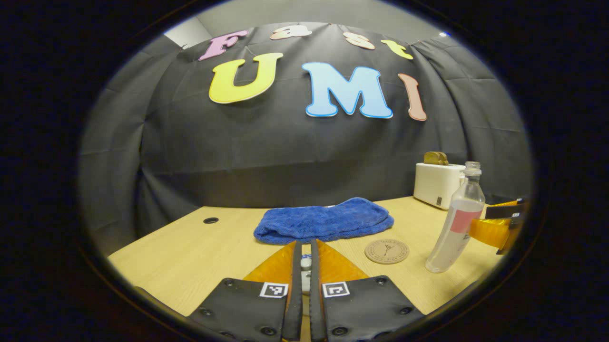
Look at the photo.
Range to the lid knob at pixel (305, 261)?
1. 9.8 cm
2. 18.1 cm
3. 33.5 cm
1
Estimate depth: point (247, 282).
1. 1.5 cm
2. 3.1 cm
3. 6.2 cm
3
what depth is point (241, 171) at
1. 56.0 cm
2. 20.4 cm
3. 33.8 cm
1
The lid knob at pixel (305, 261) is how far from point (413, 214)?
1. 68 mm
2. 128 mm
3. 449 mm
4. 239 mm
3
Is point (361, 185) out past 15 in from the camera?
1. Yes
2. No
1
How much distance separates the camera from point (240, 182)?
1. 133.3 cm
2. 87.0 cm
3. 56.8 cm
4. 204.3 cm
3
